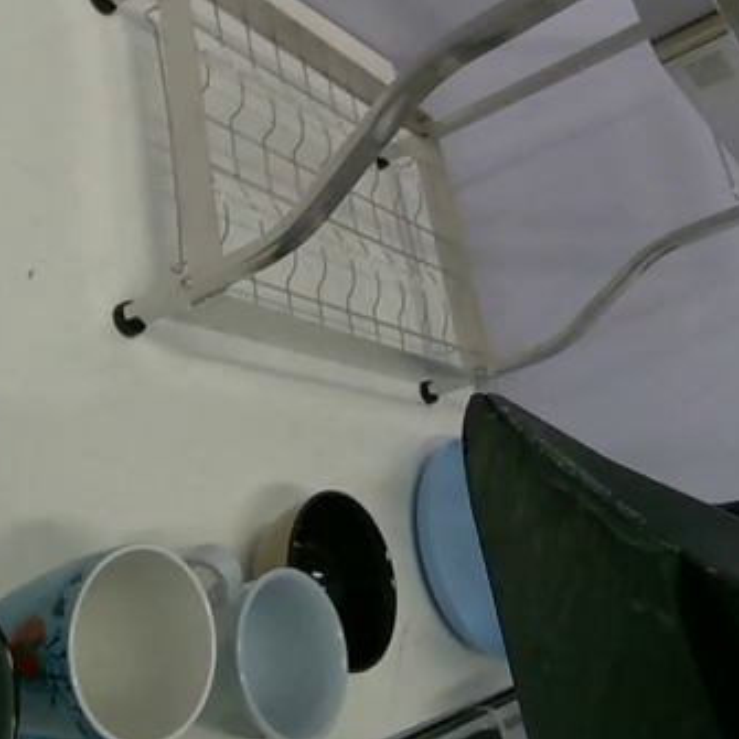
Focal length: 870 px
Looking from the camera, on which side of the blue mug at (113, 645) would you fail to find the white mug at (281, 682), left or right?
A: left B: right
A: left
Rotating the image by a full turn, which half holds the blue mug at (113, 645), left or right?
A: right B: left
B: left
